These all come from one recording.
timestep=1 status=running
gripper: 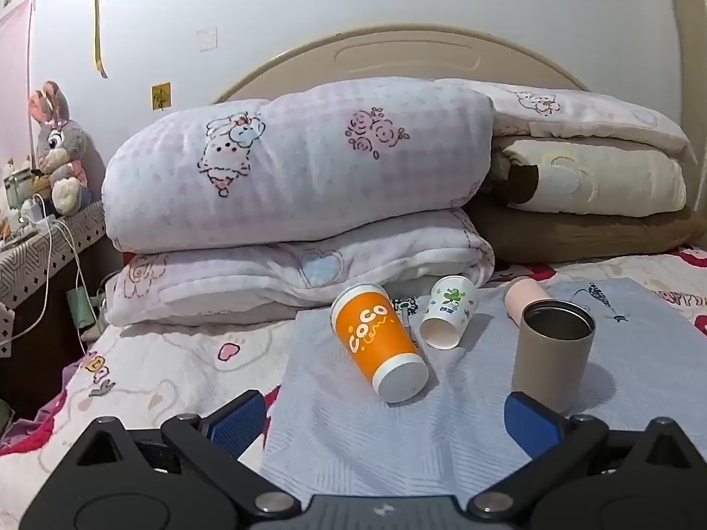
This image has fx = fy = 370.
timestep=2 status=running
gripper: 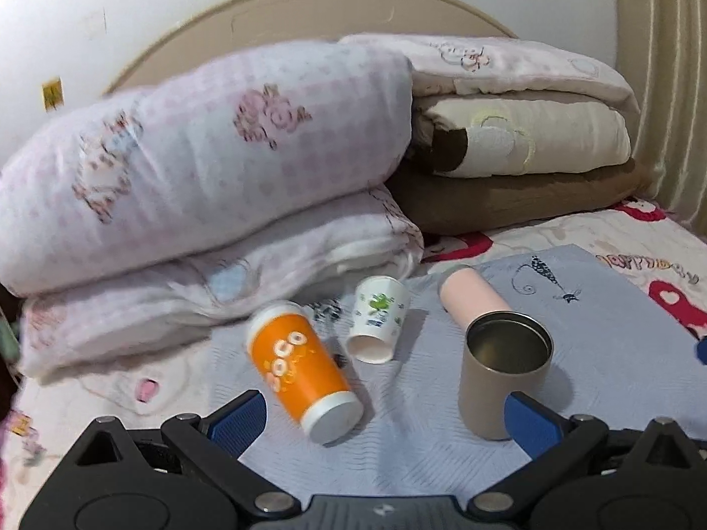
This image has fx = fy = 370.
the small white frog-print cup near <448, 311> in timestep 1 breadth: 0.06 m
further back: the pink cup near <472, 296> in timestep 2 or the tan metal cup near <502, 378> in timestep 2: the pink cup
